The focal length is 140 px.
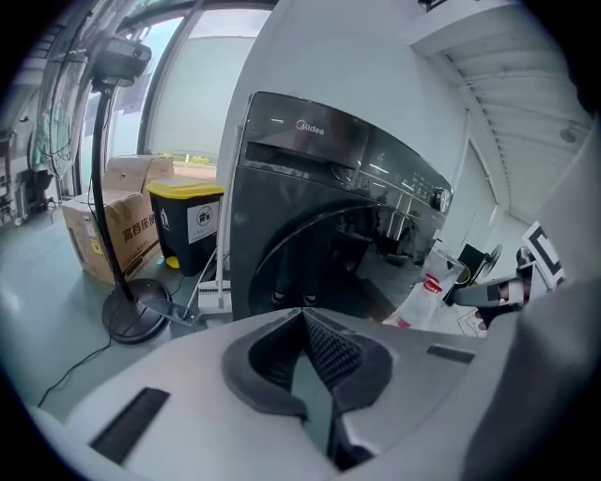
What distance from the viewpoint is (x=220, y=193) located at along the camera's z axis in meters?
0.754

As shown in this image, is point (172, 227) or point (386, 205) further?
point (172, 227)

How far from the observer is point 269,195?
0.232 metres

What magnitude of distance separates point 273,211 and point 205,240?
0.778 m

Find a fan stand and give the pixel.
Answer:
(97, 192)

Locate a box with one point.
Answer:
(127, 230)

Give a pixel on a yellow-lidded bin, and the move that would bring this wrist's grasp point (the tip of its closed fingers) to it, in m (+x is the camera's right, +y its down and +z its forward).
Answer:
[189,221], offset (-0.583, -0.152, 0.515)

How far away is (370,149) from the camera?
0.692 ft

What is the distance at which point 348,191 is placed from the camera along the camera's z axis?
0.239 meters

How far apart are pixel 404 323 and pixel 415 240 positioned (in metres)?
0.709

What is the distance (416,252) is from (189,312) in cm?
95.2

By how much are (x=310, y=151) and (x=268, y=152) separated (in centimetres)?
6.8

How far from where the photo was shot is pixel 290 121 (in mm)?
185

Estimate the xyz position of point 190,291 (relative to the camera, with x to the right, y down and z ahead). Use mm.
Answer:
(-623, 293, 661)

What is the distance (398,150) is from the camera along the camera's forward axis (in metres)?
0.215

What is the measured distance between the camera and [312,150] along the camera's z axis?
206 millimetres

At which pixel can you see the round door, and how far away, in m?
(315, 258), 0.258 m

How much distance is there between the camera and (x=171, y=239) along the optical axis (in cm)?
65.5

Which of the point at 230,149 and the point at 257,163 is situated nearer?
the point at 257,163

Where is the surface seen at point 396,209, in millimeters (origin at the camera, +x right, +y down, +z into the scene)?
(206, -66, 265)

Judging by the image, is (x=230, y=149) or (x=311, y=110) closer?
(x=311, y=110)

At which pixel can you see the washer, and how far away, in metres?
[283, 170], 0.216 metres
